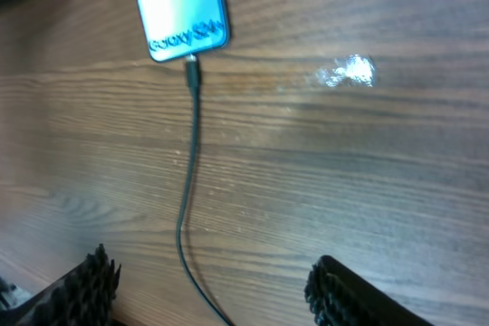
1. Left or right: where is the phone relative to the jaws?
Hmm, left.
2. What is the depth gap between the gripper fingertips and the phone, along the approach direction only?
Estimated 6.6 inches.
